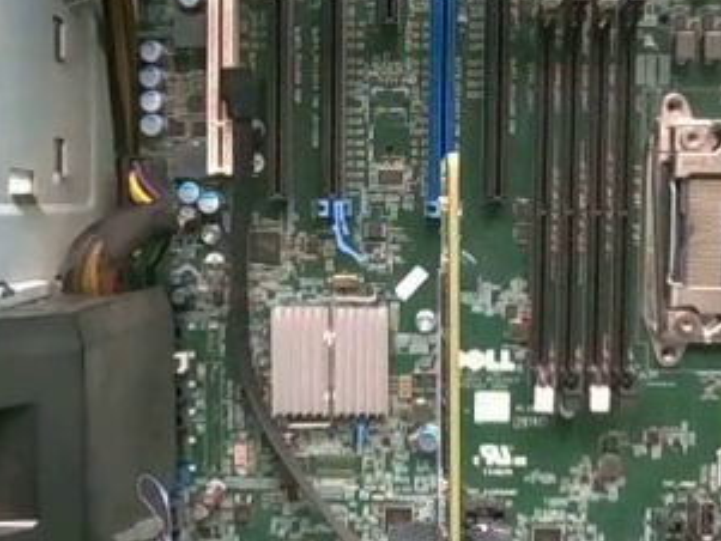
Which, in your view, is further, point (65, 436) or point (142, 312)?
point (142, 312)

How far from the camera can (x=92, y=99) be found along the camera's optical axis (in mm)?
337

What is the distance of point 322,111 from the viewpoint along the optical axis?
35.8 centimetres

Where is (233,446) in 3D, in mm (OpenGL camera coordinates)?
(-49, -69, -372)

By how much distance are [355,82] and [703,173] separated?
0.135 metres

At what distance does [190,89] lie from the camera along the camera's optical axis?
1.187 ft

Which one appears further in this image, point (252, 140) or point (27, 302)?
point (252, 140)

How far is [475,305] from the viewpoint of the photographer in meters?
0.363

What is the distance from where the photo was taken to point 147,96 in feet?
1.171

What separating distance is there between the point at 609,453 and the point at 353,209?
0.451 feet

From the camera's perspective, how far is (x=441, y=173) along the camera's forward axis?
35.6cm

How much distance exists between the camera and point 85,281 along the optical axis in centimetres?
29.8

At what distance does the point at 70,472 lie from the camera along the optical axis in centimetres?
25.0

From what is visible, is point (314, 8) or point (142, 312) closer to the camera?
point (142, 312)

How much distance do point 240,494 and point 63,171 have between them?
14.4 centimetres

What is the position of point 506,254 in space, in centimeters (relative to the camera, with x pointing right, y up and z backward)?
(5.6, 0.6, -36.1)

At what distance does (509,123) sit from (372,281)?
7.9 cm

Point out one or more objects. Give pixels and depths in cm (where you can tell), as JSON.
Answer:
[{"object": "motherboard", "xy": [350, 113], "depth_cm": 36.0}, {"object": "ram", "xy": [453, 398]}]
